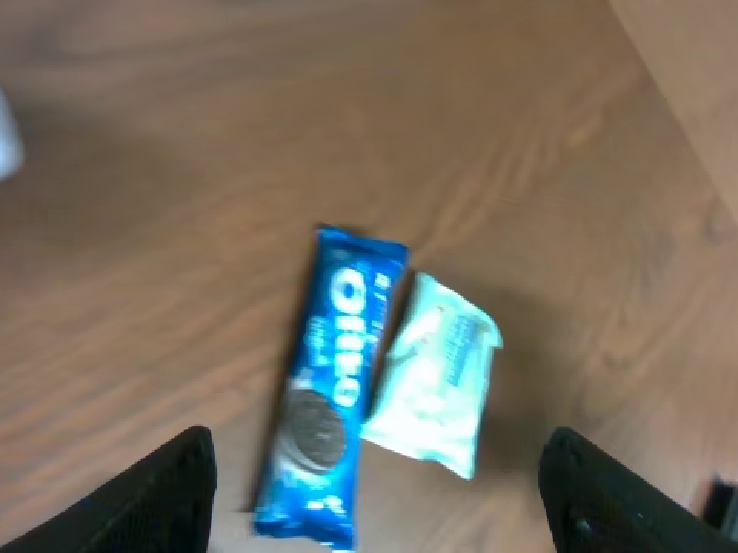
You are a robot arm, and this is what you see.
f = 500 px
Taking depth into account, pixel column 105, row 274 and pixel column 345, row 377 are 0.150 m apart.
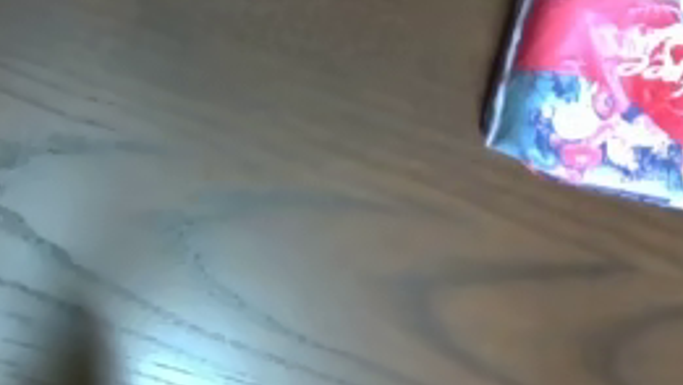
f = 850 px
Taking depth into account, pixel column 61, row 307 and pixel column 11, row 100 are 0.093 m apart.
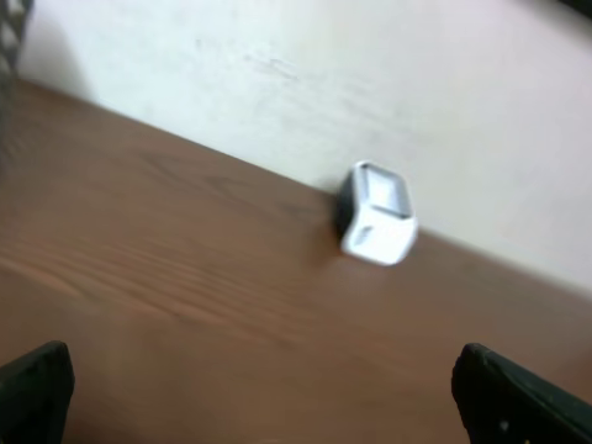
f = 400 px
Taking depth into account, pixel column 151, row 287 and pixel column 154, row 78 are 0.340 m apart.
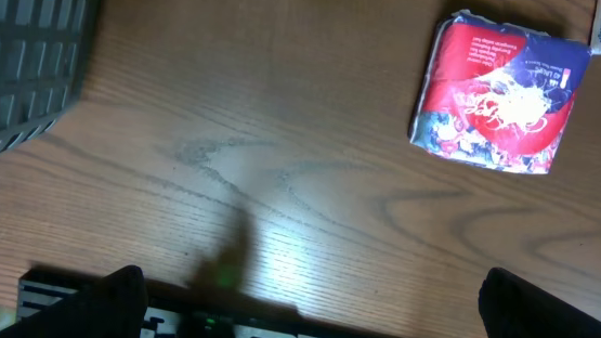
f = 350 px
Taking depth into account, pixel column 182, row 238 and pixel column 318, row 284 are 0.161 m apart.
